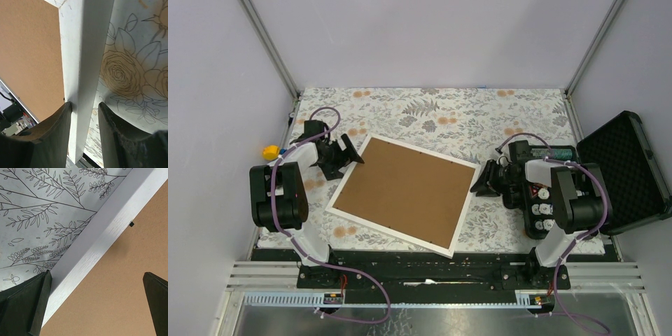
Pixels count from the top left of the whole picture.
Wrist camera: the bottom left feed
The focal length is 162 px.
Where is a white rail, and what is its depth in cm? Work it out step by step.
Pixel: (104, 233)
Endpoints: (88, 224), (111, 244)
Apparent size = sqrt((111 - 88)**2 + (244 - 224)**2) = 30 px
Actual size ~ 2.8 cm
Distance from the camera = focal length * actual size / apparent size = 162 * 2.8 / 30 = 15.1 cm
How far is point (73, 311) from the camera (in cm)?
18.6
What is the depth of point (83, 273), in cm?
15.2
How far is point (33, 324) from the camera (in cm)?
10.8
